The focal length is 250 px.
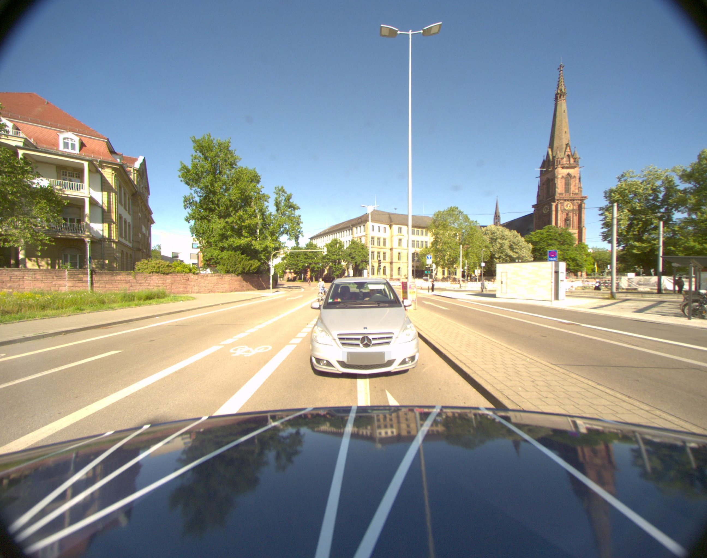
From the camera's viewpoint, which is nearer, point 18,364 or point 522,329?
point 18,364

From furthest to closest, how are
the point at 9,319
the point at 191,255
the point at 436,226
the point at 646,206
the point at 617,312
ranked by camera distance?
the point at 191,255 → the point at 436,226 → the point at 646,206 → the point at 617,312 → the point at 9,319

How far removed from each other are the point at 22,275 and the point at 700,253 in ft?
254

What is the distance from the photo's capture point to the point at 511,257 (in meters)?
67.3

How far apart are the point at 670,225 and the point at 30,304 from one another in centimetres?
7054

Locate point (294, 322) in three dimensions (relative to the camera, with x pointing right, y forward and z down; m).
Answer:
(-2.44, 10.03, 1.65)

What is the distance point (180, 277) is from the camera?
82.1ft

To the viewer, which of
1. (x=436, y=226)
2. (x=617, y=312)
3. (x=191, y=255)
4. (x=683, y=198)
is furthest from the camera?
(x=191, y=255)

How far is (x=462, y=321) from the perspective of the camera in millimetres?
9494

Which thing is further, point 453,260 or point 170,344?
point 453,260

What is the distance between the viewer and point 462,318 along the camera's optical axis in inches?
408

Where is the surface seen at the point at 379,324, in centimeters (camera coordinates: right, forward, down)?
(40, 403, 69)

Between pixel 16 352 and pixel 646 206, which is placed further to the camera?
pixel 646 206

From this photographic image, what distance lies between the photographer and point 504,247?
64009mm

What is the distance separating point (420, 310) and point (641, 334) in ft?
24.1

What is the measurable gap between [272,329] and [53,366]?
4.89 metres

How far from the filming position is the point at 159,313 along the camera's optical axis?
12.6m

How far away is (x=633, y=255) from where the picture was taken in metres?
41.1

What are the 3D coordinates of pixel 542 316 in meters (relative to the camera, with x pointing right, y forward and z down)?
(8.54, 11.32, 1.58)

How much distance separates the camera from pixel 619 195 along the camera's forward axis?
1619 inches

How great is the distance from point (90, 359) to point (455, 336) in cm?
876

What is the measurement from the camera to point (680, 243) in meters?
35.0

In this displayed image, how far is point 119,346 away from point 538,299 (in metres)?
22.5
